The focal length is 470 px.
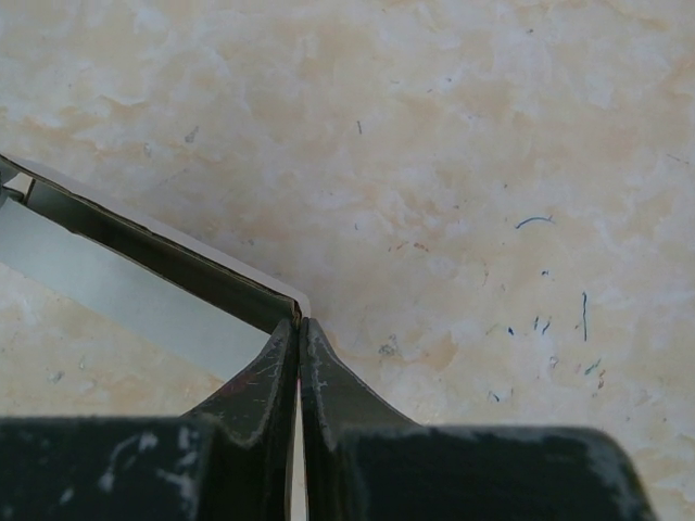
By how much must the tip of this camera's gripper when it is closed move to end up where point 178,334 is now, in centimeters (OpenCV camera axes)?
(-4.4, 0.4, 1.1)

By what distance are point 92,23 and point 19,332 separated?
0.18 m

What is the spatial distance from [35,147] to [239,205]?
119 millimetres

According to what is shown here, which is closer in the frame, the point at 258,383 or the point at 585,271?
the point at 258,383

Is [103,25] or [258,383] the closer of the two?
[258,383]

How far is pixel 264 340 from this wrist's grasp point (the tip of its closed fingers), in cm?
1.6

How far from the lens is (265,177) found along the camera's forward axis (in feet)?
0.82

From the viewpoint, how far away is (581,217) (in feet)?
0.84

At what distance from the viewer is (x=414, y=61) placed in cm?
26.3

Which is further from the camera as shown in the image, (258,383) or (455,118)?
(455,118)

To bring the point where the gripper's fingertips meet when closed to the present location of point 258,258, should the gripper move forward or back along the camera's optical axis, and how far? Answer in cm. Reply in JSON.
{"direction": "forward", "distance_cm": 9.5}

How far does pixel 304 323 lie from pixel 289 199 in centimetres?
12.5

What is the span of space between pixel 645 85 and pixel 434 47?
116 mm

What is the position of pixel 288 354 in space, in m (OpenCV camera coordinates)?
(-0.014, 0.022, 0.109)

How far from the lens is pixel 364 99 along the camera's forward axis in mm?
258

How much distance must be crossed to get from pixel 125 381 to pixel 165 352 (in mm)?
25

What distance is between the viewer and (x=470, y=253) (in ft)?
0.82

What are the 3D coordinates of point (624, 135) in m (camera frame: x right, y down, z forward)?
(0.149, -0.067, 0.263)

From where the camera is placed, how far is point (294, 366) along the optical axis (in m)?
0.11

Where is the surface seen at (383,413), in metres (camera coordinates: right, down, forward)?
(0.006, 0.026, 0.080)

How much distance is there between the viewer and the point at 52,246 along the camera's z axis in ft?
0.52

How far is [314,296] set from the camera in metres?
0.24

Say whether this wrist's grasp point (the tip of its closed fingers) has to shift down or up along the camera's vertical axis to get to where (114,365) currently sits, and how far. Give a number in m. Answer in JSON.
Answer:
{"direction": "down", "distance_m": 0.032}

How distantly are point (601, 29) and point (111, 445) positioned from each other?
0.32m

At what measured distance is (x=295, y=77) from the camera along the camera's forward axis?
0.26 metres
